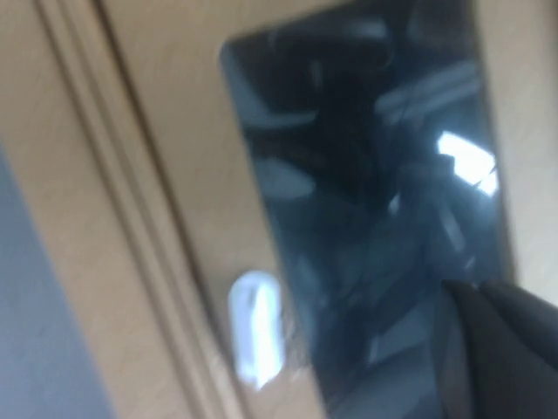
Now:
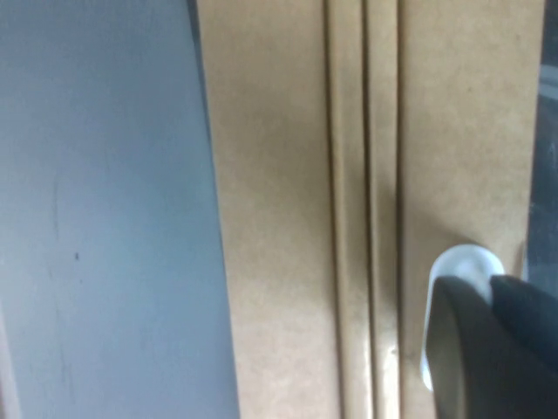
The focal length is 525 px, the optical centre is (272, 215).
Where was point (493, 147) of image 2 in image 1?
[245, 230]
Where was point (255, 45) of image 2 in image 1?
[65, 206]
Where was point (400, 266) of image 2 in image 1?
[213, 321]
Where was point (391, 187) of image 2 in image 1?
[188, 271]
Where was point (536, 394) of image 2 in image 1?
on the gripper
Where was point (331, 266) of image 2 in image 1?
[167, 332]
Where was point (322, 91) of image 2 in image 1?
[120, 222]
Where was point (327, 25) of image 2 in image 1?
[109, 183]
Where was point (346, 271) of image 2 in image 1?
[178, 333]
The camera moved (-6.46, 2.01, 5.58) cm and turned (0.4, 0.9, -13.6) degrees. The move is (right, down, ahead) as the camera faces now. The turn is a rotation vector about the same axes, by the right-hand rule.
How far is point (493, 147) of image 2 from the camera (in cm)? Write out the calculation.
Match in image 1: (245, 230)
Lens distortion: small
Without the rotation = (245, 230) rotated by (-0.4, -0.9, 13.6) degrees = (234, 226)
Parallax in x = 234 − 493 = -259 px
Pixels from centre = 234 − 272 = -38 px
Depth = (focal length × move right − pixels from centre × move ahead) / parallax = (525 × (-6.46) − (-38) × 5.58) / (-259) = (-3391.5 − (-212.04)) / (-259) = -3179.46 / (-259) = 12.3 cm
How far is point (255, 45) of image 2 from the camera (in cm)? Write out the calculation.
Match in image 1: (65, 206)
Lens distortion: small
Without the rotation = (65, 206) rotated by (-0.4, -0.9, 13.6) degrees = (63, 160)
Parallax in x = 63 − 255 = -192 px
Pixels from centre = 63 − 272 = -209 px
Depth = (focal length × move right − pixels from centre × move ahead) / parallax = (525 × (-6.46) − (-209) × 5.58) / (-192) = (-3391.5 − (-1166.22)) / (-192) = -2225.28 / (-192) = 11.6 cm
